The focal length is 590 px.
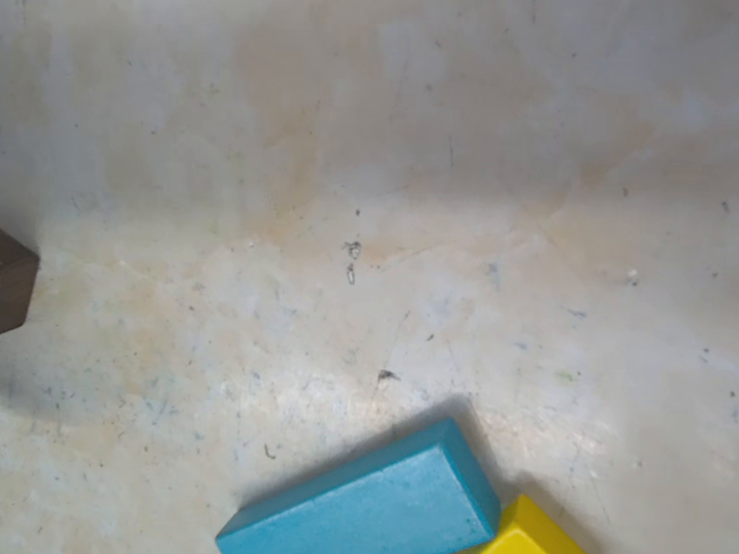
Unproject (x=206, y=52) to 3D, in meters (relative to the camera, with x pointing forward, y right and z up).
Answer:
(0.169, -0.048, 0.062)

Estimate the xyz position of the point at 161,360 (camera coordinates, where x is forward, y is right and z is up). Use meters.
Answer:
(0.204, -0.071, -0.026)

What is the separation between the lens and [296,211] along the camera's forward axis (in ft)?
0.563

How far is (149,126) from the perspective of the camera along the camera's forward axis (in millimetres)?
183

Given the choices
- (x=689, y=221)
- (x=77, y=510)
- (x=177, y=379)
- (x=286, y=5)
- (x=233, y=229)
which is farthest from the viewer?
(x=77, y=510)

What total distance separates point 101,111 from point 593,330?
0.530 feet

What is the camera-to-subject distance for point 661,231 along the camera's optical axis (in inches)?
5.46

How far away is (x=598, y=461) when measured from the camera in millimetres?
158

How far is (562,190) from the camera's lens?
0.473 ft

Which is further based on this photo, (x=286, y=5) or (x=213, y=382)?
(x=213, y=382)

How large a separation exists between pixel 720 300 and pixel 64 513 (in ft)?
0.802

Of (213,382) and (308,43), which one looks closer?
(308,43)

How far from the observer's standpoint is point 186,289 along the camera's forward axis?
0.633 ft

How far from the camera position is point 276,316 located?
0.183 meters

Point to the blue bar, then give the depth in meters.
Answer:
(357, 521), 0.174 meters

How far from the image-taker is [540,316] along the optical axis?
0.154 m

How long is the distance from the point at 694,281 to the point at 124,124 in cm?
16.9

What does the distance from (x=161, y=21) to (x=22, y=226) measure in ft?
0.303
